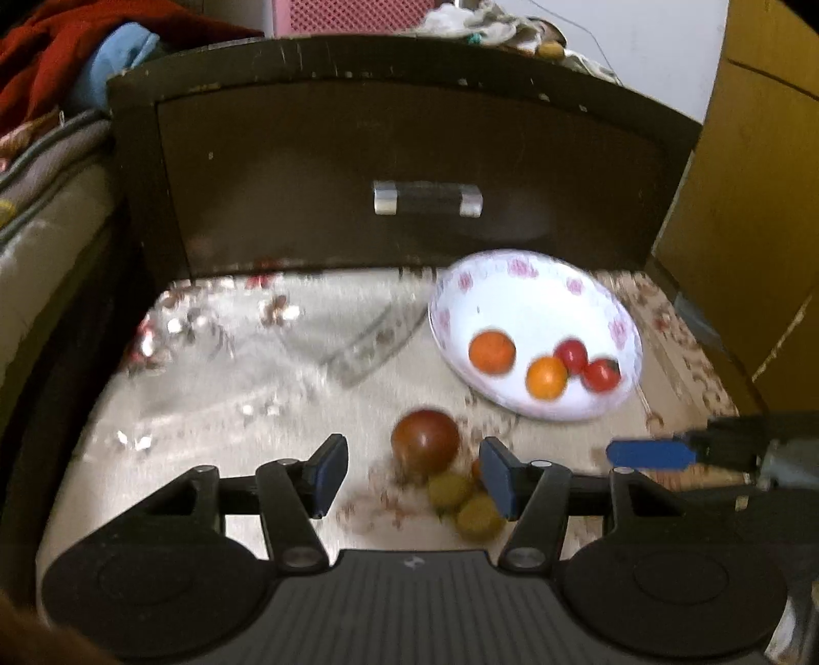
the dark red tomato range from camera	22 centimeters
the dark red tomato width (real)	4 centimeters
